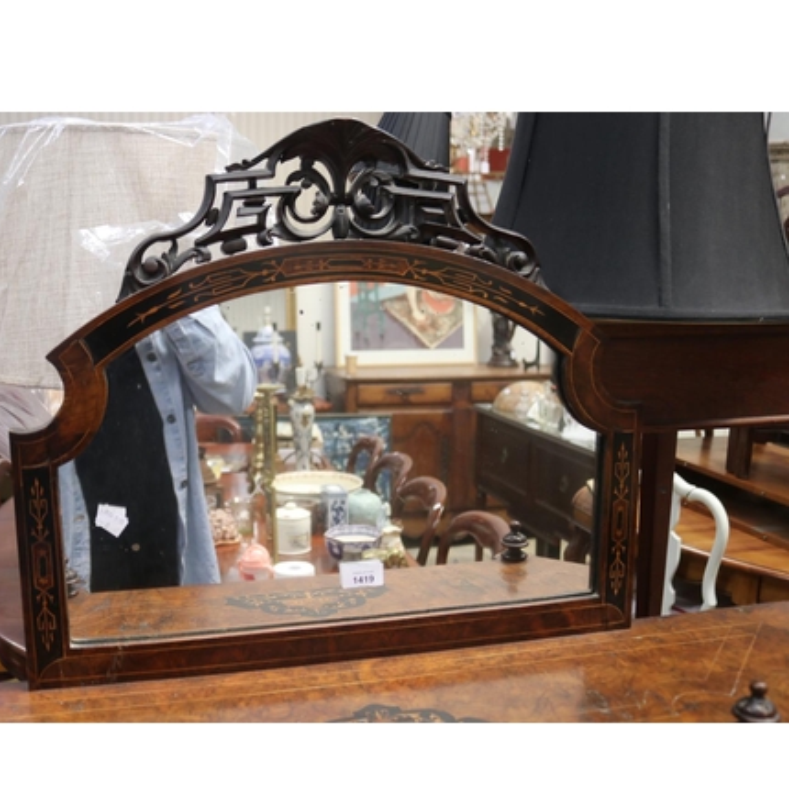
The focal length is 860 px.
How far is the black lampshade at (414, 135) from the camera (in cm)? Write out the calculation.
Edges: (377, 126), (450, 126)
Actual size: about 8.4 cm
Size in pixels = 450 - 377 = 73 px
Distance = focal length * actual size / size in pixels = 860 * 8.4 / 73 = 99.0 cm
